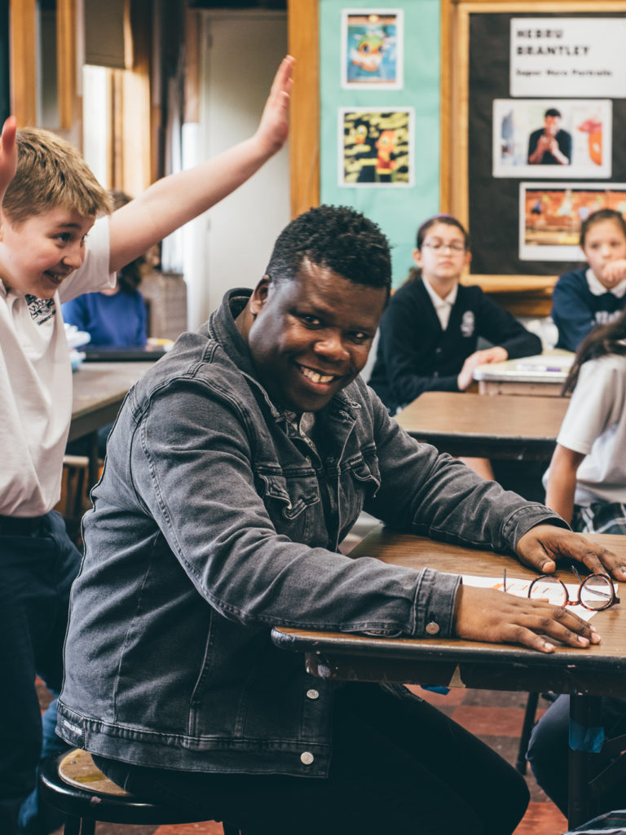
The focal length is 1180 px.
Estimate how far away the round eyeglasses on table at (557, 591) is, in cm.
168.6
